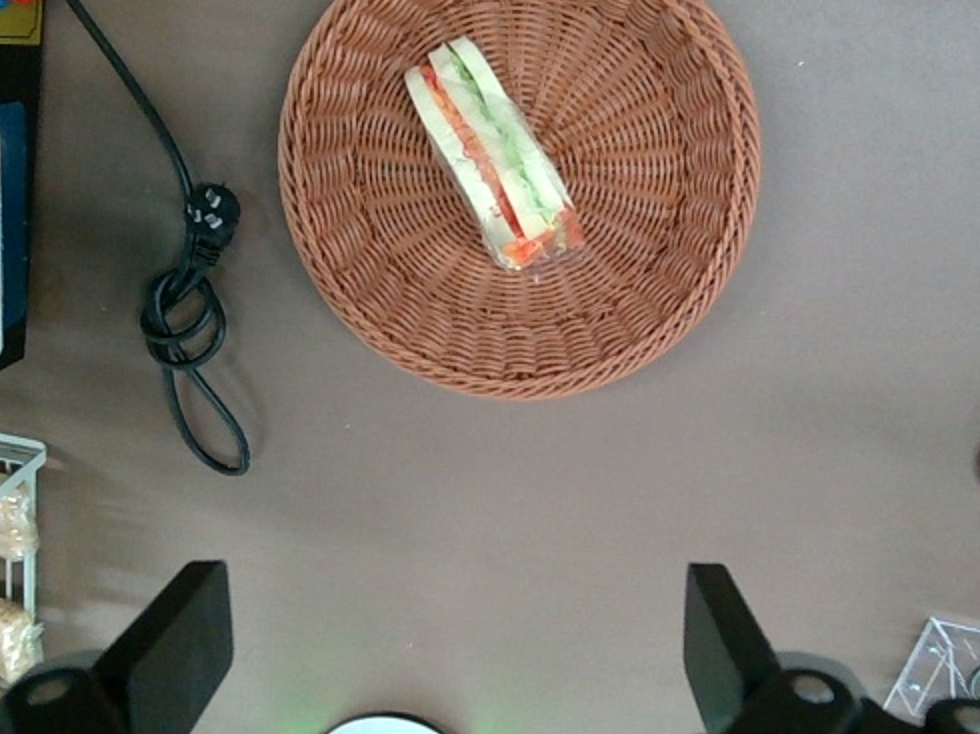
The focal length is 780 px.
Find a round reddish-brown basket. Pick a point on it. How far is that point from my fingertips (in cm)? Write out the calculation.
Where the fingertips would meet: pixel (463, 575), depth ≈ 16.3 cm
Round reddish-brown basket: pixel (657, 275), depth ≈ 52.1 cm
Ahead = object depth − fingertip depth = 52.1 − 16.3 = 35.8 cm
Right of the fingertips ≈ 10.3 cm
Down from the fingertips ≈ -8.7 cm
Straight-line distance = √(ahead² + right² + down²) = √(35.8² + 10.3² + (-8.7)²) = 38.3 cm
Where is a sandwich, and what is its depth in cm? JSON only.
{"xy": [495, 155], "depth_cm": 42.4}
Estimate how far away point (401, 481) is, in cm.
61.3
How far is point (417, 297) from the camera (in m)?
0.539
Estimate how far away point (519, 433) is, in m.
0.593
